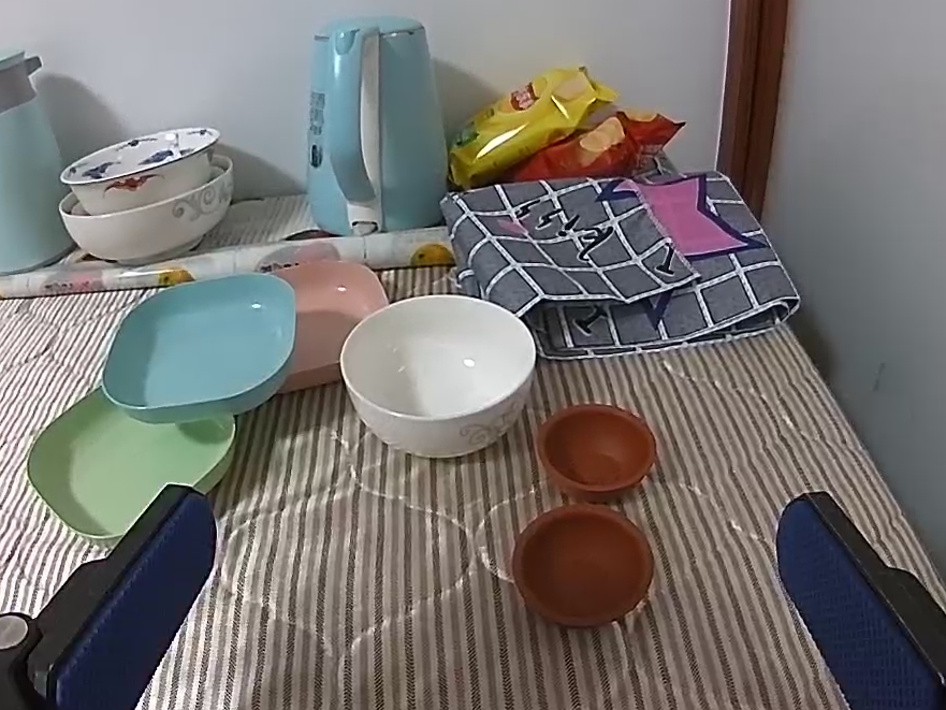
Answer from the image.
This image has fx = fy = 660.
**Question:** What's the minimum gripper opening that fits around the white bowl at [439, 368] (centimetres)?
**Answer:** 11.7

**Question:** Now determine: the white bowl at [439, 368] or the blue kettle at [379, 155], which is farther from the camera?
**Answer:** blue kettle

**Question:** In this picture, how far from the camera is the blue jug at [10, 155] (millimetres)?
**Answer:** 547

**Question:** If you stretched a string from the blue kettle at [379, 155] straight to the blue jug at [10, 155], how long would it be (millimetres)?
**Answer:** 410

